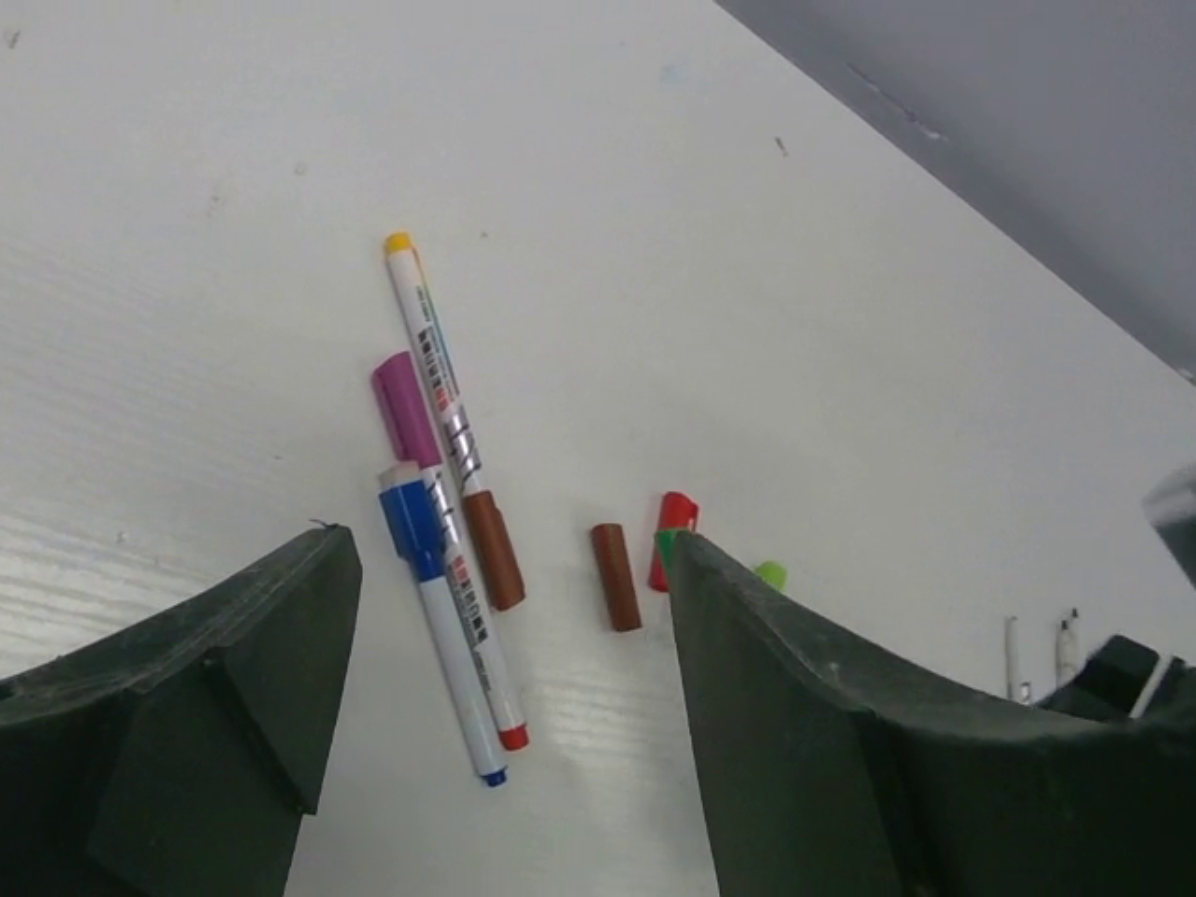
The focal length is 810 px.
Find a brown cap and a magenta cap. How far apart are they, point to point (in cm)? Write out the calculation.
Brown cap: pixel (610, 550), depth ~ 31.1 cm
Magenta cap: pixel (395, 384), depth ~ 27.8 cm
Offset across the image ~ 9.8 cm
Depth offset = 31.1 - 27.8 = 3.3 cm
Total distance = sqrt(offset across the image**2 + depth offset**2) = sqrt(9.8**2 + 3.3**2) = 10.3 cm
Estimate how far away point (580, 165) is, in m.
0.367
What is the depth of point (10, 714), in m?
0.065
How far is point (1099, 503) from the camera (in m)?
0.567
